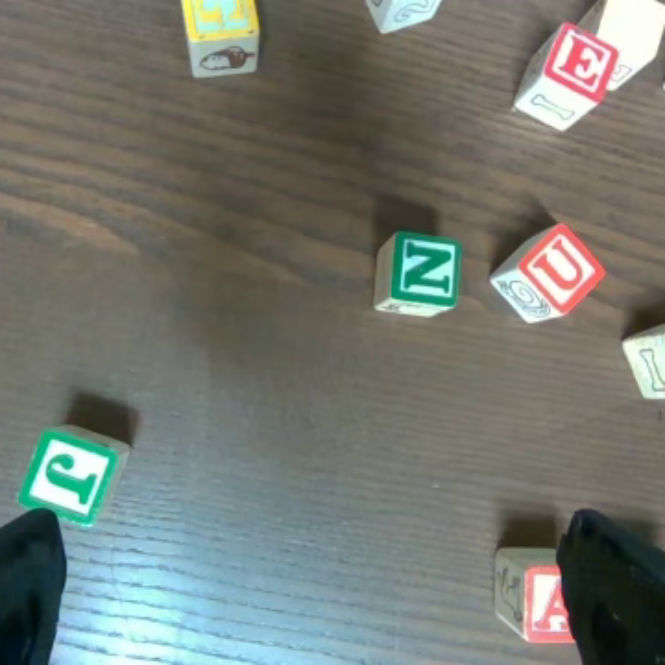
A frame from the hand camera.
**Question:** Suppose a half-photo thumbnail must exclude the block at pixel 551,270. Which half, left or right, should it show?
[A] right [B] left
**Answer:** B

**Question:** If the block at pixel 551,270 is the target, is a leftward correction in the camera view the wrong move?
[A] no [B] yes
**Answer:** B

